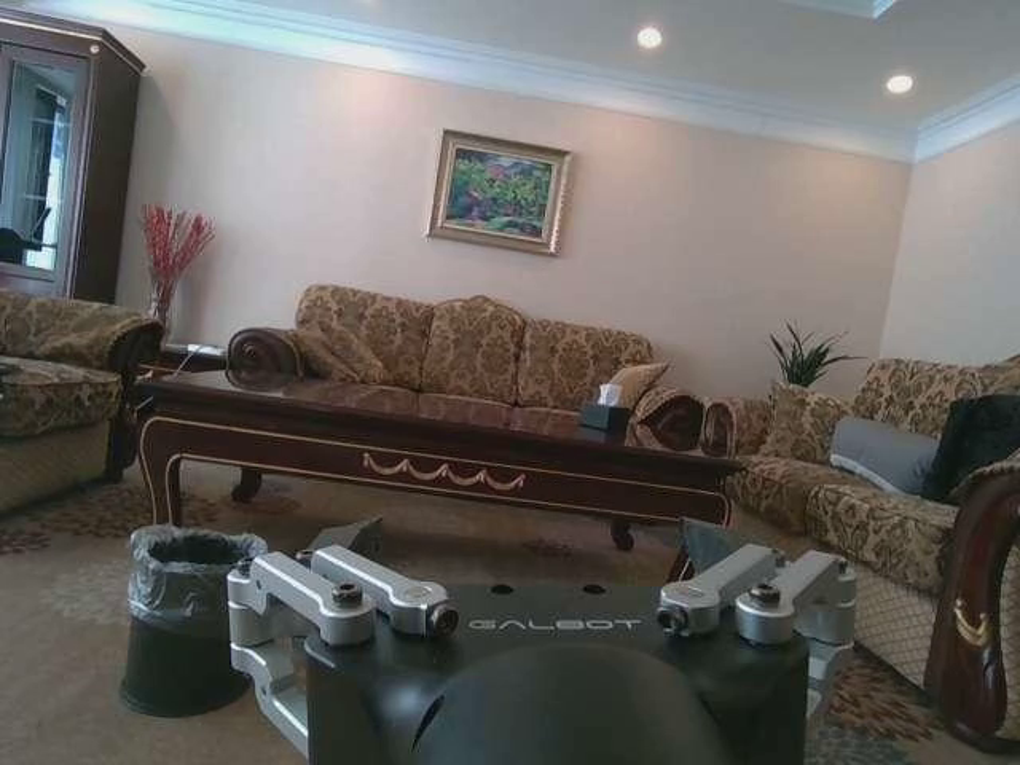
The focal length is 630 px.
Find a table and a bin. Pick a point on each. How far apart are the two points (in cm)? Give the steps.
Table: at (432, 439), depth ≈ 173.2 cm
Bin: at (180, 612), depth ≈ 106.8 cm
Offset across the image ≈ 43.7 cm
Depth offset = 173.2 − 106.8 = 66.4 cm
Total distance = √(offset across the image² + depth offset²) = √(43.7² + 66.4²) = 79.5 cm
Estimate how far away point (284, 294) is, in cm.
376.5
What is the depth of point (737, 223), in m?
3.90
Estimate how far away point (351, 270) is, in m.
3.78
